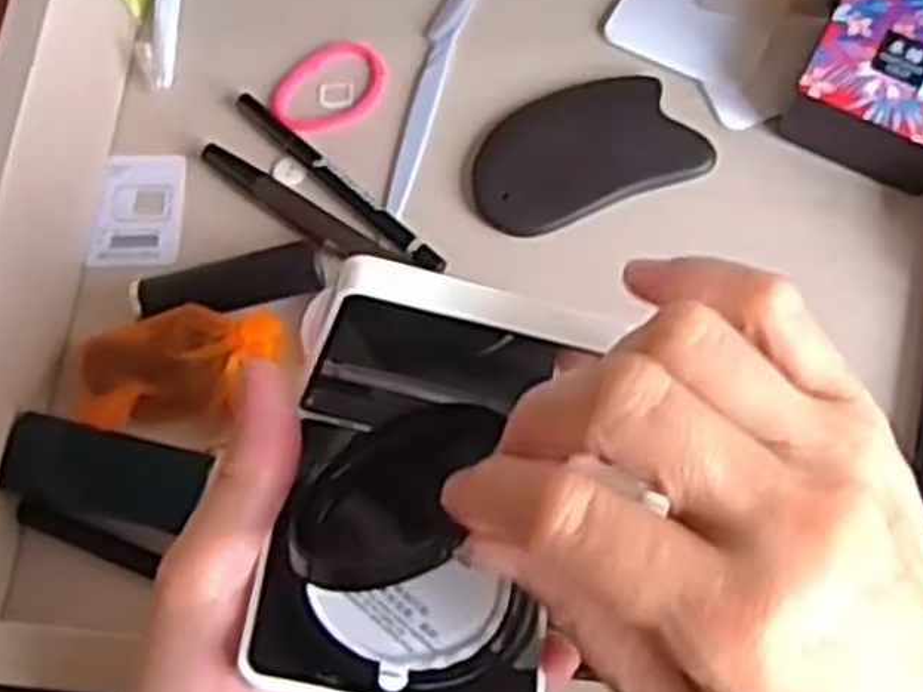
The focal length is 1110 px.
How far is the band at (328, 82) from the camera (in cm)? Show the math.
Edges: (271, 89), (386, 89)
Real size across the view ≈ 5.3 cm
Size in the image = 386 - 271 = 115 px
Distance = focal length · real size / size in the image = 1110 · 5.3 / 115 = 51.2 cm
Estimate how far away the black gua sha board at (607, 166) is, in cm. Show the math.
Edges: (475, 213), (695, 130)
Real size across the view ≈ 10.3 cm
Size in the image = √((695 - 475)² + (213 - 130)²) = 235 px
Distance = focal length · real size / size in the image = 1110 · 10.3 / 235 = 48.7 cm
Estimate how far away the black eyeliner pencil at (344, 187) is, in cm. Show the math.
Edges: (237, 99), (438, 272)
Real size across the view ≈ 11.7 cm
Size in the image = √((438 - 237)² + (272 - 99)²) = 265 px
Distance = focal length · real size / size in the image = 1110 · 11.7 / 265 = 49.0 cm
